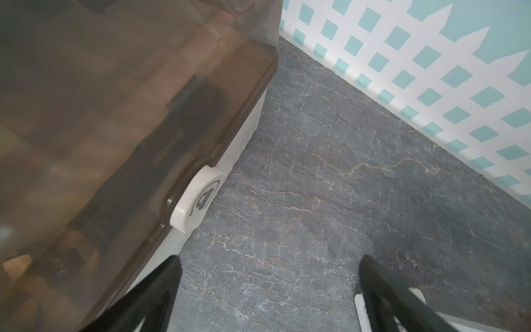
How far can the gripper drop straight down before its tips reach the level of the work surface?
About 18.3 cm

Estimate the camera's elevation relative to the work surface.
About 28.8 cm

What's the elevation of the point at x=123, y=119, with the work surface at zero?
About 20.9 cm

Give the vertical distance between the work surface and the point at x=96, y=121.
About 21.1 cm

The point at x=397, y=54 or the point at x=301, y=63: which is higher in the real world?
The point at x=397, y=54

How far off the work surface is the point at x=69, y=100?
About 21.4 cm

